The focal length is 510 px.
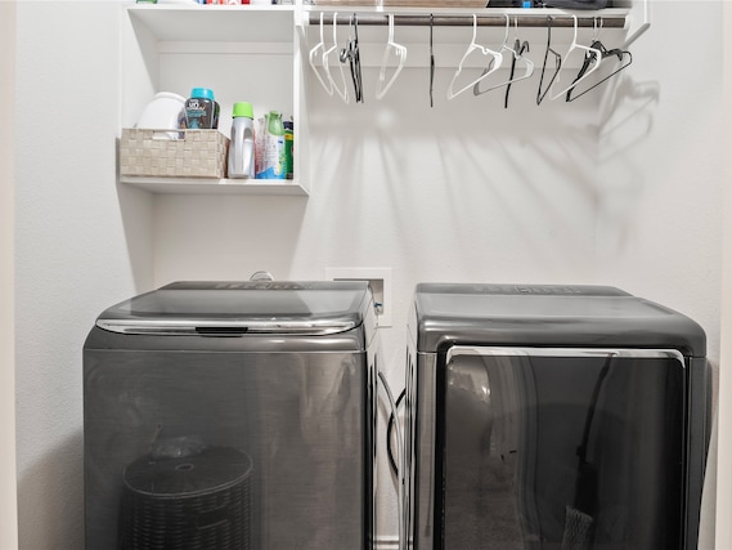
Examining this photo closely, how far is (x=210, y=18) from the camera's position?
1.36 metres

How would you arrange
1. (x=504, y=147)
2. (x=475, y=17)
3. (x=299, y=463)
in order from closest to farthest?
(x=299, y=463)
(x=475, y=17)
(x=504, y=147)

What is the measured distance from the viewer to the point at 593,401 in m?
0.90

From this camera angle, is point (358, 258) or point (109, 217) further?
point (358, 258)

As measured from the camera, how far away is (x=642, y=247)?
4.10 ft

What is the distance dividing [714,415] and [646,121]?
0.71 m

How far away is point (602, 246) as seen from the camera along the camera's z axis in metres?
1.49

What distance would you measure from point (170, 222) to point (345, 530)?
3.52 feet

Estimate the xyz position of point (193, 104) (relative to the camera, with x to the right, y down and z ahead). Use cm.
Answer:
(-44, -44, 132)

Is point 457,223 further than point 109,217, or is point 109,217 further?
point 457,223

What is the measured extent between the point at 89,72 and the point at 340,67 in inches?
26.0

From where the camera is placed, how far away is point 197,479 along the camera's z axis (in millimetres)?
924

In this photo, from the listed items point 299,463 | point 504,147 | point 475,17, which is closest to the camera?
point 299,463

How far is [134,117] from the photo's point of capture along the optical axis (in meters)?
1.37

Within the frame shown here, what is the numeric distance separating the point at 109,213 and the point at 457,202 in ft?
3.18

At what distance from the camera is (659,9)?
46.1 inches

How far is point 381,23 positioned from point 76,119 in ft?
2.53

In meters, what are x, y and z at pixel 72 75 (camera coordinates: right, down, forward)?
(-0.63, -0.43, 1.11)

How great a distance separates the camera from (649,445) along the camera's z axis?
89 cm

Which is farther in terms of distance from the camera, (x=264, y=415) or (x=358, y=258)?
(x=358, y=258)

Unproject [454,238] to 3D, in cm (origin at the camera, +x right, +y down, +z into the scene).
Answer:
(28, -11, 156)

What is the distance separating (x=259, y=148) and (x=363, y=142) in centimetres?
34

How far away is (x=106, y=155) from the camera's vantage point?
4.11 feet
